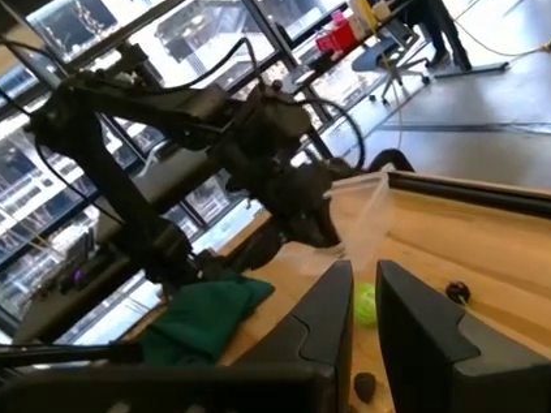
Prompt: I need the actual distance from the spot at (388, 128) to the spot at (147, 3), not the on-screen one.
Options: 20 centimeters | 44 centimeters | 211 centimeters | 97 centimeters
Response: 211 centimeters

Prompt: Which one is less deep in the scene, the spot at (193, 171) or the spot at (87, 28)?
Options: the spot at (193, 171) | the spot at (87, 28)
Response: the spot at (193, 171)

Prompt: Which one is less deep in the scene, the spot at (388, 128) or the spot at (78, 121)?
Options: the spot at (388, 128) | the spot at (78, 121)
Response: the spot at (78, 121)

